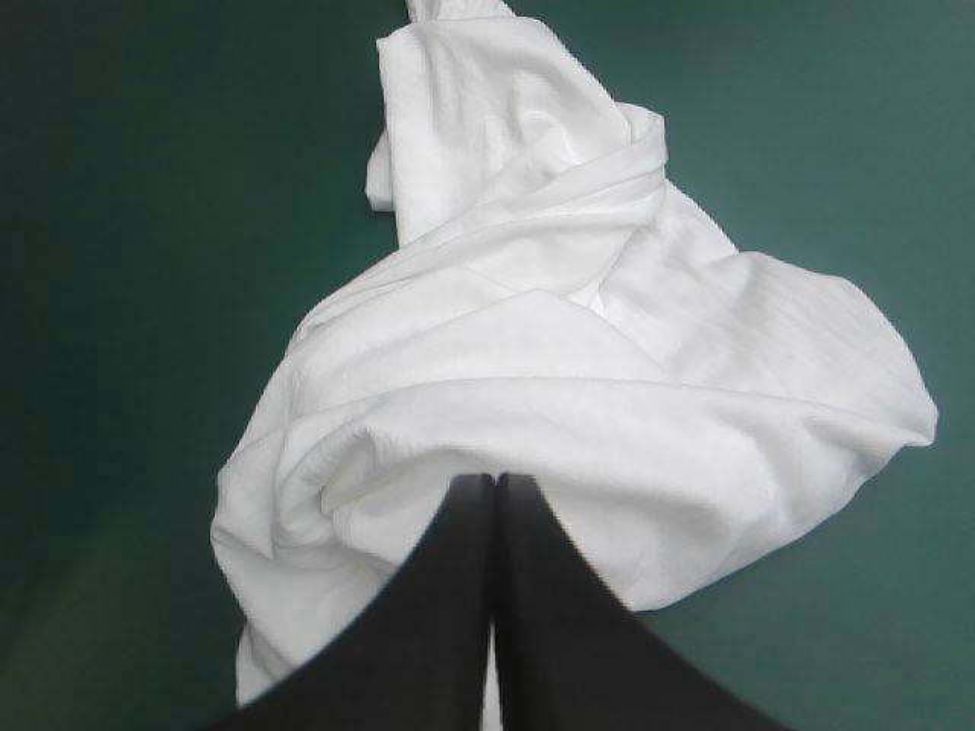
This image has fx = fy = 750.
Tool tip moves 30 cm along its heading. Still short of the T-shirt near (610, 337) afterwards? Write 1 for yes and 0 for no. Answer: 0
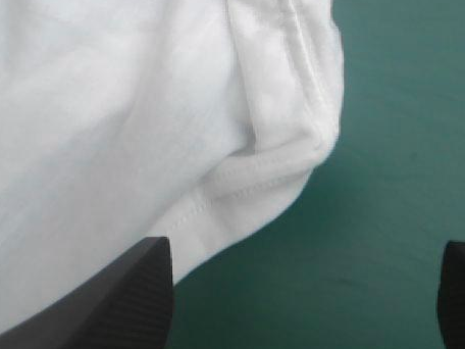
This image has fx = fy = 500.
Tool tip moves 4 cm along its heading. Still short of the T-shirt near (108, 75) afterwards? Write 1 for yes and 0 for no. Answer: 1
